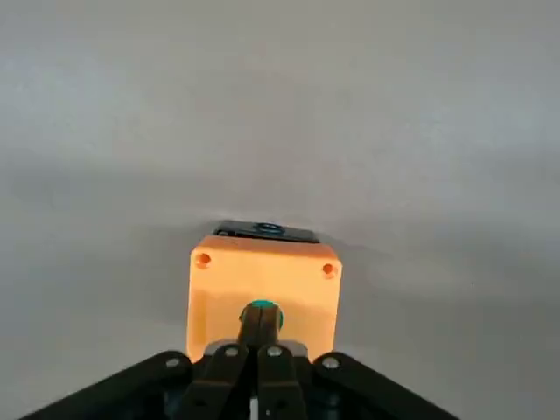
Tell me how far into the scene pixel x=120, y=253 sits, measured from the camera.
248 mm
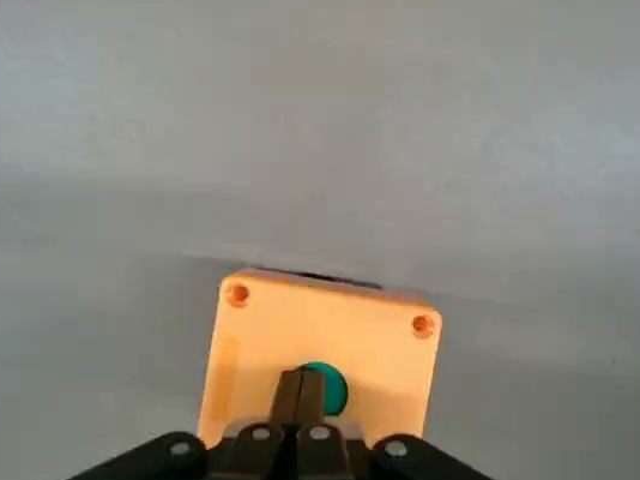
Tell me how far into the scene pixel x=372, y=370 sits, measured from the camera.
157 mm
